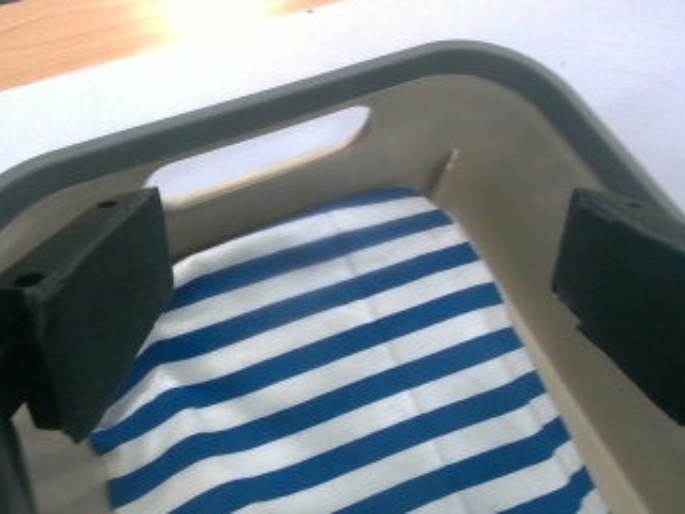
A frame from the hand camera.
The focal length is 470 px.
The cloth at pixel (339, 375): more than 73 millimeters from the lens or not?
Yes.
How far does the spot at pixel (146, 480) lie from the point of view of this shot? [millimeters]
146 millimeters.
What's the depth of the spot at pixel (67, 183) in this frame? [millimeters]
131 millimeters.
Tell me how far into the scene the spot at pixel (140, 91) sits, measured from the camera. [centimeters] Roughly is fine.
25 centimeters.
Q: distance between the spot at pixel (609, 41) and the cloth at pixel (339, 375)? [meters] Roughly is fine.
0.29 meters.
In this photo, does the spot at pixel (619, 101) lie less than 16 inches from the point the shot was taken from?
Yes.
